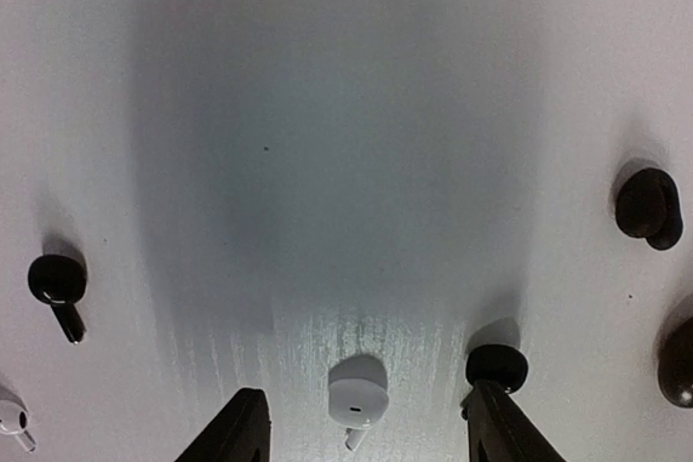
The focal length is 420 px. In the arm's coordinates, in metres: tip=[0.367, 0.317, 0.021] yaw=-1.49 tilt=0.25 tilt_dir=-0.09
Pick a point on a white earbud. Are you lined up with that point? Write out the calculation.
White earbud: at (358, 399)
Where the gripper would land: (360, 359)
Offset right in the image ≈ -0.001 m
Offset up in the image ≈ -0.010 m
Image right, in the arm's axes = (cos(yaw), sin(yaw)) = (cos(-1.49), sin(-1.49)) = (0.081, -0.997)
Image up, in the arm's axes = (-sin(yaw), cos(yaw)) = (0.997, 0.081)
Move = offset right · image right + offset up · image up = -0.001 · (0.081, -0.997) + (-0.010) · (0.997, 0.081) = (-0.010, 0.000) m
Goal = tip + move = (0.367, 0.317) + (-0.010, 0.000) = (0.357, 0.317) m
Length of the move = √((-0.010)² + 0.000²) = 0.010 m
Lined up (within 0.02 m)? 0.010 < 0.02, so yes
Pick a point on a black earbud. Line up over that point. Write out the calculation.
Black earbud: at (648, 215)
Where the gripper would land: (360, 359)
Offset right in the image ≈ 0.082 m
Offset up in the image ≈ 0.043 m
Image right, in the arm's axes = (cos(yaw), sin(yaw)) = (cos(-1.49), sin(-1.49)) = (0.081, -0.997)
Image up, in the arm's axes = (-sin(yaw), cos(yaw)) = (0.997, 0.081)
Move = offset right · image right + offset up · image up = 0.082 · (0.081, -0.997) + 0.043 · (0.997, 0.081) = (0.050, -0.078) m
Goal = tip + move = (0.367, 0.317) + (0.050, -0.078) = (0.417, 0.239) m
Length of the move = √(0.050² + (-0.078)²) = 0.093 m
Lined up before the move (within 0.02 m)? 0.093 ≥ 0.02, so no
